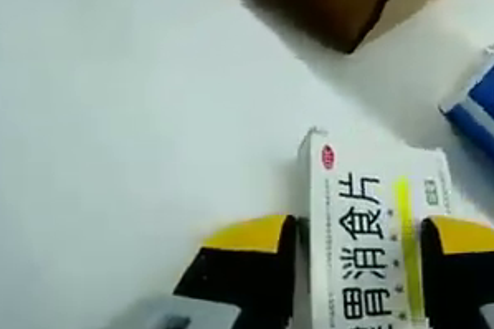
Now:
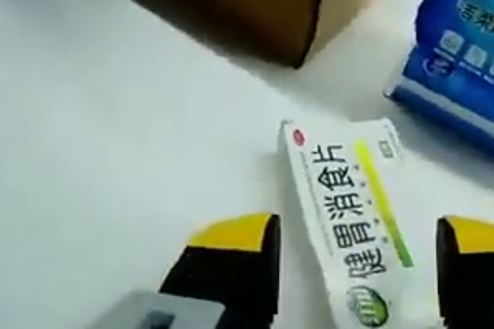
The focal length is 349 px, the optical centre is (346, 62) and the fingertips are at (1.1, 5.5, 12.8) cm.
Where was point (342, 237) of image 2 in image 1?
[352, 305]
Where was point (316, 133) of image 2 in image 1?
[350, 155]
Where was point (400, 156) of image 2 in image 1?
[446, 203]
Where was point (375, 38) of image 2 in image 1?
[439, 38]
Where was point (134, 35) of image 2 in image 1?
out of view
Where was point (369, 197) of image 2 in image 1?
[397, 256]
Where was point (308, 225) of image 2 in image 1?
[313, 280]
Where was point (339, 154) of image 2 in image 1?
[373, 191]
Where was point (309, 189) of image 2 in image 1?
[326, 231]
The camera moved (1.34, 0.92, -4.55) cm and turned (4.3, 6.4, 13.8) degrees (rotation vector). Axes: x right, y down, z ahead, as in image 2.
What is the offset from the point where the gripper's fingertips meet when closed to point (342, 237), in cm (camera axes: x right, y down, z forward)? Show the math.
In image 1: (352, 305)
Lens distortion: too large to triangulate
Depth ≈ 13.4 cm
Right of the camera ≈ -0.1 cm
Down from the camera ≈ 7.3 cm
Offset = (right, down, depth) - fingertips = (-0.1, 7.3, 13.4) - (1.1, 5.5, 12.8) = (-1.2, 1.8, 0.6) cm
Between the fingers? no
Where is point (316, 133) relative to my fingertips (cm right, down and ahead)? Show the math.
In image 1: (350, 155)
Lens distortion: small
Corrected for the turn = (350, 155) rotated by (-4.3, -6.4, -13.8) degrees = (337, 185)
Shift in y = 185 - 133 = 52 px
Pixels from centre = 185 - 62 = 123 px
Depth = (focal length · move down - pixels from centre · move ahead) / shift = (349 · 0.92 - 123 · (-4.55)) / 52 = (321.08 - (-559.65)) / 52 = 880.73 / 52 = 16.9 cm
Right of the camera = (x - centre x) · depth / focal length = (316 - 346) · 16.9 / 349 = -1.5 cm
Down from the camera = (y - centre y) · depth / focal length = (133 - 62) · 16.9 / 349 = 3.4 cm
Offset = (right, down, depth) - fingertips = (-1.5, 3.4, 16.9) - (1.1, 5.5, 12.8) = (-2.6, -2.1, 4.1) cm
Between the fingers? no
